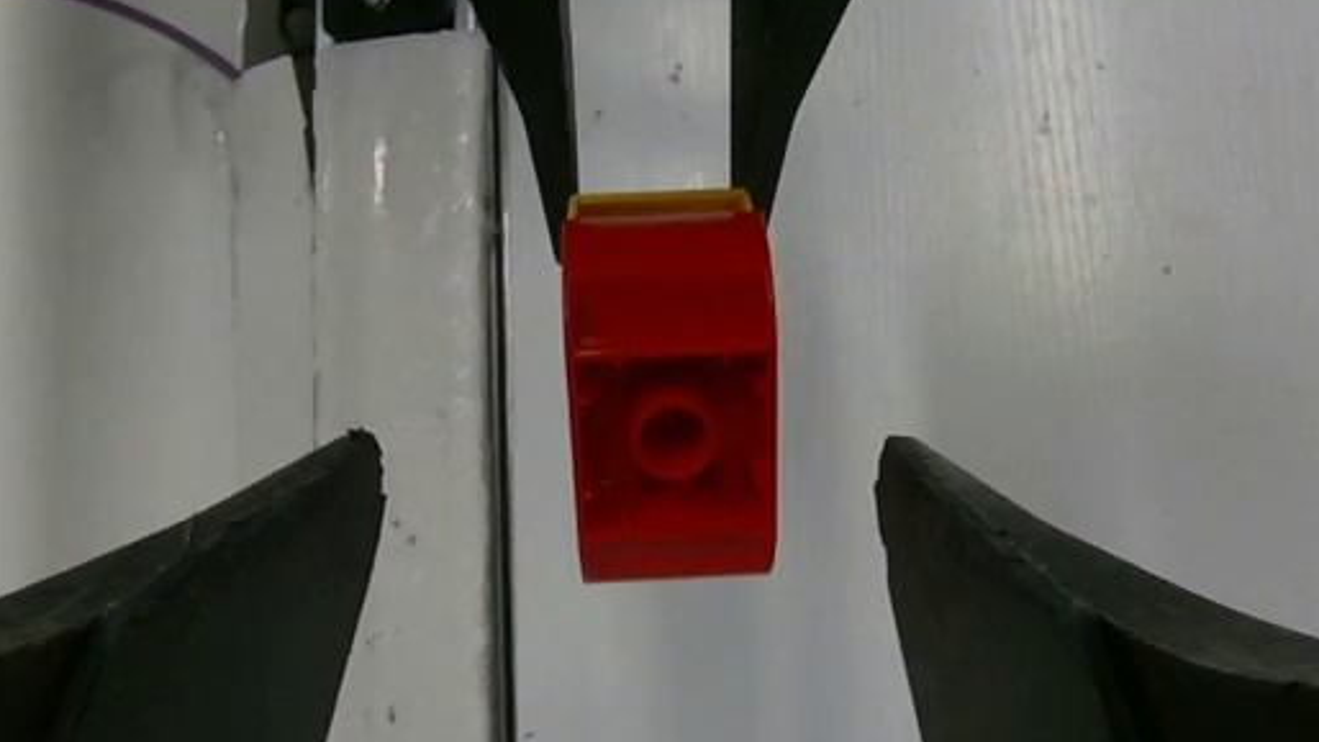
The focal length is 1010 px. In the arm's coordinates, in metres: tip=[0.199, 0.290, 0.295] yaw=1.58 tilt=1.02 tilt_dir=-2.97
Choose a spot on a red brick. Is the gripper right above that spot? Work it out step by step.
Red brick: at (671, 401)
Where the gripper would land: (638, 456)
Gap right in the image ≈ 0.006 m
Gap up in the image ≈ 0.008 m
Image right, in the arm's axes = (cos(yaw), sin(yaw)) = (cos(1.58), sin(1.58)) = (-0.009, 1.000)
Image up, in the arm's axes = (-sin(yaw), cos(yaw)) = (-1.000, -0.009)
Move = gap right × image right + gap up × image up = 0.006 × (-0.009, 1.000) + 0.008 × (-1.000, -0.009) = (-0.008, 0.006) m
Target = tip + move = (0.199, 0.290) + (-0.008, 0.006) = (0.191, 0.296) m
Distance to move = √((-0.008)² + 0.006²) = 0.010 m
Lined up (within 0.02 m)? 0.010 < 0.02, so yes
